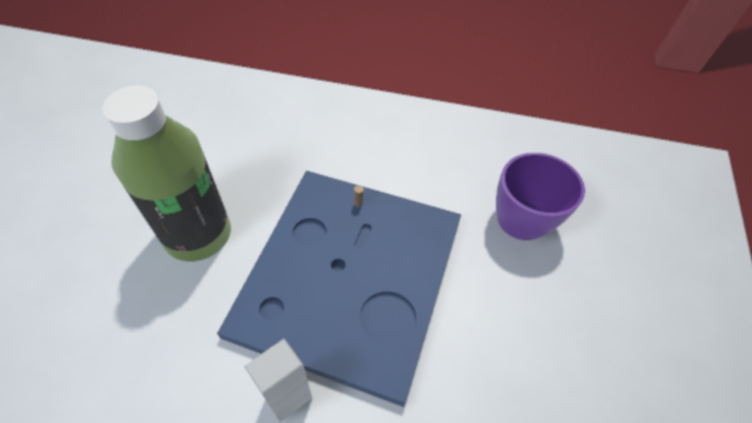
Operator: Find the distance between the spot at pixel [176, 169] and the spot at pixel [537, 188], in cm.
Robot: 26.8 centimetres
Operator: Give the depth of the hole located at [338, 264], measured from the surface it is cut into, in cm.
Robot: 0.8 centimetres
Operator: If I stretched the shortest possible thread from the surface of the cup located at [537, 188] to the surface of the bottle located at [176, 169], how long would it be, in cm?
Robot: 20.3 centimetres
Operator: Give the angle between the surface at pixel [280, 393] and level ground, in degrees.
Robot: 90°
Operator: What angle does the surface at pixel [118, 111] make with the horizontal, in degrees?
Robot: 0°
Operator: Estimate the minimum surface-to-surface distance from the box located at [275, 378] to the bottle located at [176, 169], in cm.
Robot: 11.6 centimetres
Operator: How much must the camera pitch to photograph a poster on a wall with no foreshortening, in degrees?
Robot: 54°
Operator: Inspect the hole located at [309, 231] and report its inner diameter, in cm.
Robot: 2.6 centimetres
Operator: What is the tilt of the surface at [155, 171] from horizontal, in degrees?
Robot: 61°
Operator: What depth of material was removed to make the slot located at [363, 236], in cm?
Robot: 0.4 centimetres
